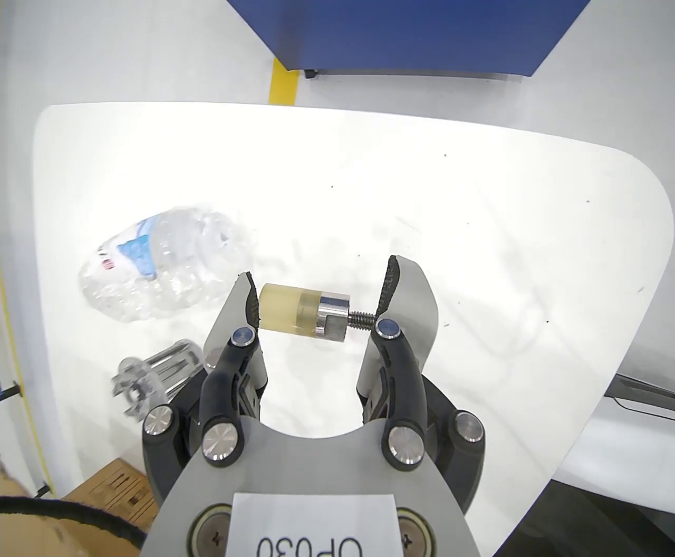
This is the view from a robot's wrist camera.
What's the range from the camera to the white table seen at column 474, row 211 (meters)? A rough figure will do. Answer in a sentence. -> The white table seen at column 474, row 211 sits 0.14 meters from the camera.
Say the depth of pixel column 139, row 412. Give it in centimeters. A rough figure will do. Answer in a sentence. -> Pixel column 139, row 412 has a depth from the camera of 19 centimeters.
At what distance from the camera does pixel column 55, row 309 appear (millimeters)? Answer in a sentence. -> The camera sees pixel column 55, row 309 at a depth of 317 millimeters.
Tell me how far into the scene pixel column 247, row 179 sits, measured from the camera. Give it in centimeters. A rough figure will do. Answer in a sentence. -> The range from the camera to pixel column 247, row 179 is 19 centimeters.
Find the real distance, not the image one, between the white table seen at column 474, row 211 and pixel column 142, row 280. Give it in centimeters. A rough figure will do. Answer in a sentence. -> The actual distance between the white table seen at column 474, row 211 and pixel column 142, row 280 is close to 22 centimeters.
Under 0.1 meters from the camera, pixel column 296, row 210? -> Nope.
